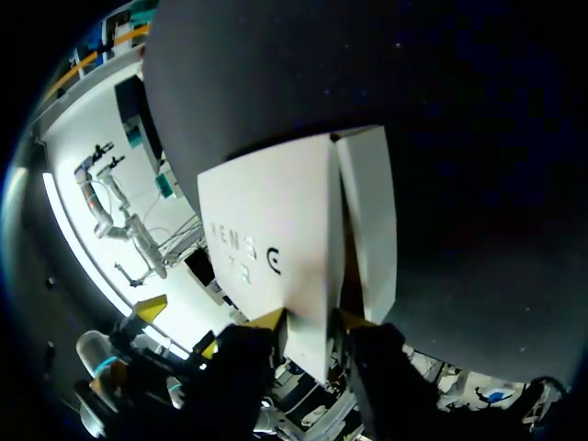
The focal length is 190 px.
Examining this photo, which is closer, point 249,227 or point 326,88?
point 326,88

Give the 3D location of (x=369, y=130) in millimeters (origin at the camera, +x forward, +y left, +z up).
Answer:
(71, -27, 45)

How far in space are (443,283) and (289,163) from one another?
121mm

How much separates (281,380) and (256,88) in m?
6.63

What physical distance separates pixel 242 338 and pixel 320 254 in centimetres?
4.9

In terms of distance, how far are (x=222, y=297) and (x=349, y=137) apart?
3512 millimetres

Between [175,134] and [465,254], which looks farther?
[175,134]

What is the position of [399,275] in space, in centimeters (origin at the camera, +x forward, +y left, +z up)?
(13.0, -6.9, -3.0)

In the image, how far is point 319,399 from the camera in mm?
1038

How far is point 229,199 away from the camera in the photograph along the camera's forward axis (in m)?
0.14

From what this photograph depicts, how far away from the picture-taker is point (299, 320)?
105mm

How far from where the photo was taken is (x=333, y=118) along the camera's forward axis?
0.301 ft

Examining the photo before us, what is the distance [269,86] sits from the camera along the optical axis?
0.10m

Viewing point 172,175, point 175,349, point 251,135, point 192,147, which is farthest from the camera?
point 175,349

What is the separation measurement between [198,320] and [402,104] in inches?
155.88

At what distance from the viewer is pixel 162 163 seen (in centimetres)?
153.3

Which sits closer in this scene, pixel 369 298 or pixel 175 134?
pixel 369 298

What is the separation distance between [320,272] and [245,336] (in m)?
0.04

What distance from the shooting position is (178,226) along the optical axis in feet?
8.32

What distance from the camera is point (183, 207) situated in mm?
2525

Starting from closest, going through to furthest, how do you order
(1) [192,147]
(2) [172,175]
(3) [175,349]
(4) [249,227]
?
(4) [249,227], (1) [192,147], (2) [172,175], (3) [175,349]

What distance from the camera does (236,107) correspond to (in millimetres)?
135

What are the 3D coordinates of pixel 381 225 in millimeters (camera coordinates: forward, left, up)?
(91, -37, 5)
